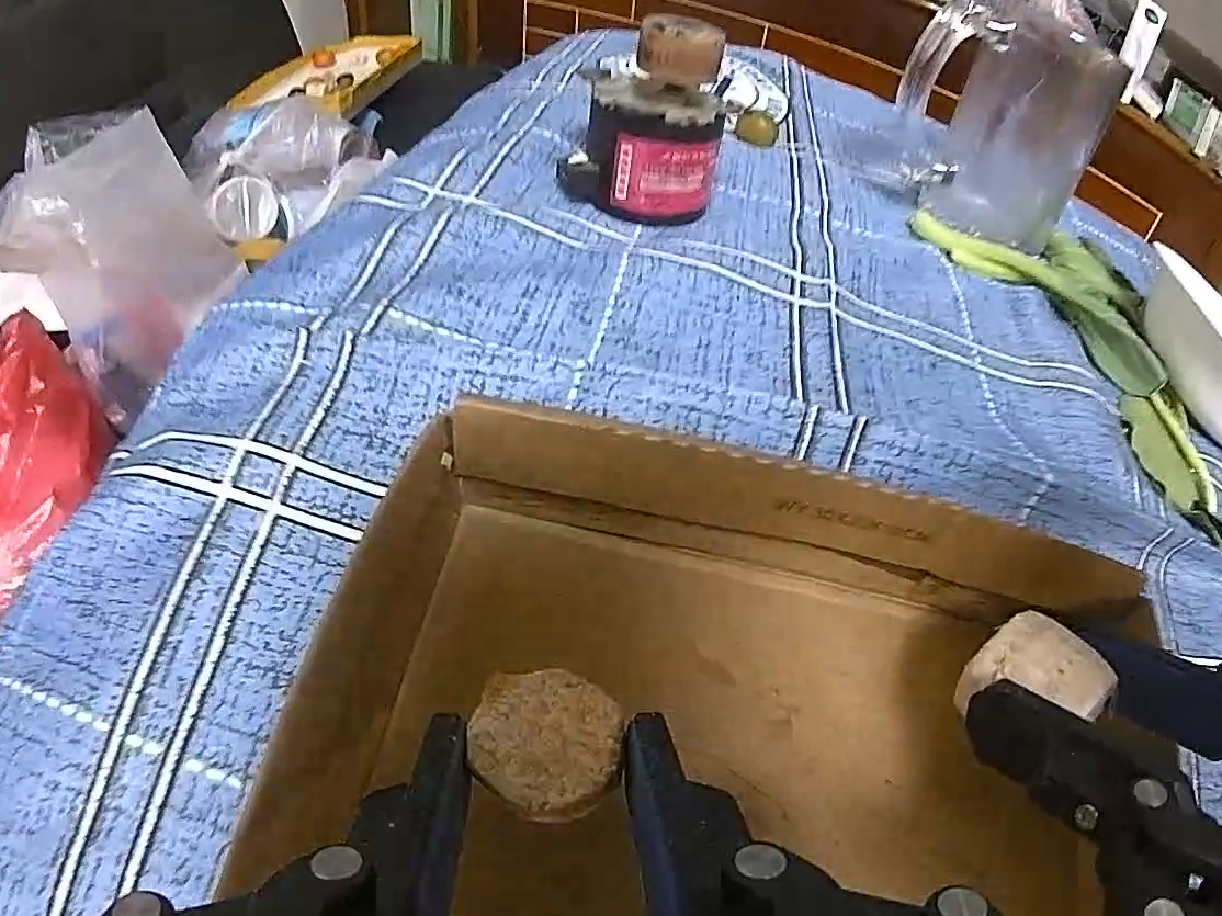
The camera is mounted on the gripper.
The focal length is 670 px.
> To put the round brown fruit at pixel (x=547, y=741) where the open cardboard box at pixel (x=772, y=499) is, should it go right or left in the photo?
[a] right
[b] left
a
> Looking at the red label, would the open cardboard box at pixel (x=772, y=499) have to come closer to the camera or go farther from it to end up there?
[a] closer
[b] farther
b
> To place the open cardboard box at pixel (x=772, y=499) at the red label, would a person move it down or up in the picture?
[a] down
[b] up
b
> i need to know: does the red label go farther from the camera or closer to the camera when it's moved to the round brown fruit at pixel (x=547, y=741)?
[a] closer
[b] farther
a
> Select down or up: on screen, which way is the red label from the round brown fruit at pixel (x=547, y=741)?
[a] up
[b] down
a
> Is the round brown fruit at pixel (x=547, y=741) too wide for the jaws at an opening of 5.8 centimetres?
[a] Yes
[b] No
b
